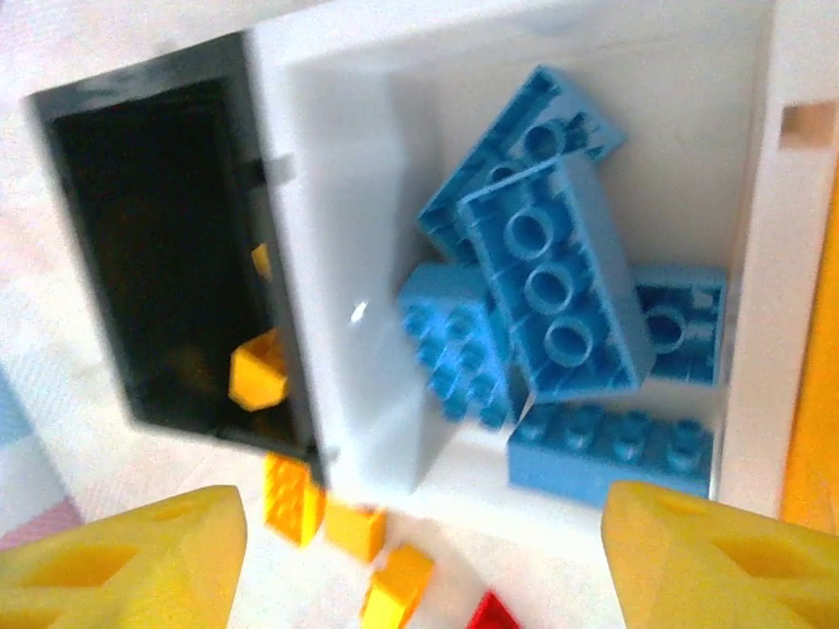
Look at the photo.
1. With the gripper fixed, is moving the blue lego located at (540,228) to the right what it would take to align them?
no
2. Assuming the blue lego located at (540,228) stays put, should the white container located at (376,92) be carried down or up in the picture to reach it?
down
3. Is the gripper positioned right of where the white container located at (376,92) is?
yes
